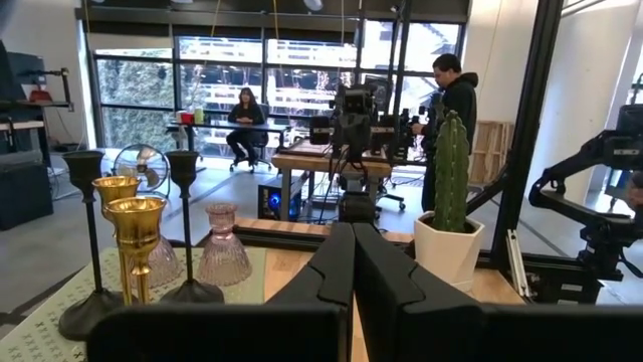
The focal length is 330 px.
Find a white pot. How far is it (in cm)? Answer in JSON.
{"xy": [447, 250], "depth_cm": 68.2}
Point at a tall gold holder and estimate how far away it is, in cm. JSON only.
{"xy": [135, 211], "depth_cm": 20.1}
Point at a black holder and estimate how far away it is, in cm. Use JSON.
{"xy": [83, 315], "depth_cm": 31.8}
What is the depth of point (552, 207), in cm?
95.2
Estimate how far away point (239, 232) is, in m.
0.919
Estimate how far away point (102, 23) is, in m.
4.767
